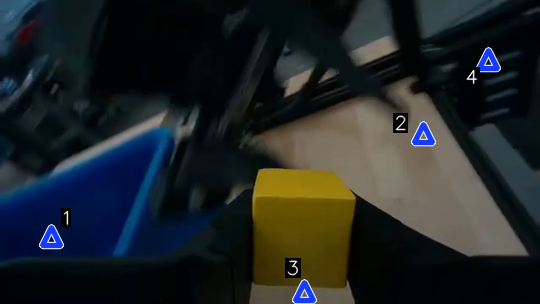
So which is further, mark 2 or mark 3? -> Mark 2
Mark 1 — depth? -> 0.560 meters
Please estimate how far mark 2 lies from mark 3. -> 0.292 meters
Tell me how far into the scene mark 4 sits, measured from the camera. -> 0.450 meters
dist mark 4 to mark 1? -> 0.890 meters
